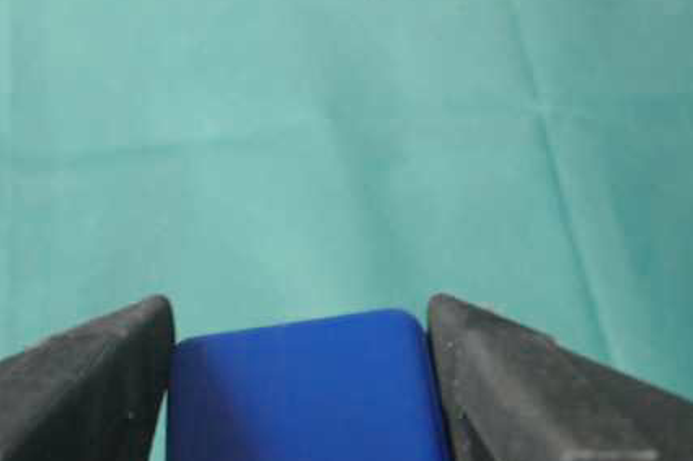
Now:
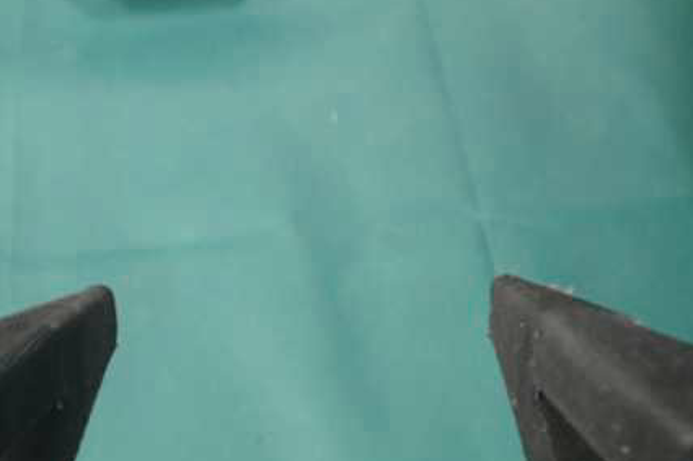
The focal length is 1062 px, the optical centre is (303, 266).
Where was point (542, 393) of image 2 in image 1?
on the gripper
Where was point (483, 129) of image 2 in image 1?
[542, 5]
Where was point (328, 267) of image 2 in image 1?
[368, 168]
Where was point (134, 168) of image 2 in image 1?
[148, 53]
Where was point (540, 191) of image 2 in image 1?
[606, 78]
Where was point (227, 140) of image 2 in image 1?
[252, 20]
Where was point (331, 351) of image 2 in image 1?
[372, 264]
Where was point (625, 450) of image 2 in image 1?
on the gripper
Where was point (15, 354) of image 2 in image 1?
on the gripper
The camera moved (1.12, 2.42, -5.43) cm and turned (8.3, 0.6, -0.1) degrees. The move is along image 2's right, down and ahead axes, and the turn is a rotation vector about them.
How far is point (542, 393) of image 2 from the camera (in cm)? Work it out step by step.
Match in image 1: it moves with the camera, so can't triangulate
Depth ≈ 13.0 cm
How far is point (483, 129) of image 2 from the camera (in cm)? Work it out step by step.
Match in image 1: (542, 5)
Lens distortion: small
Corrected for the turn = (542, 5) rotated by (-8.3, -0.6, 0.1) degrees = (525, 164)
Disparity in x = 525 - 483 = 42 px
Pixels from centre = 525 - 303 = 222 px
Depth = (focal length × move right - pixels from centre × move ahead) / disparity = (1062 × 1.12 - 222 × (-5.43)) / 42 = (1189.44 - (-1205.46)) / 42 = 2394.9 / 42 = 57.0 cm
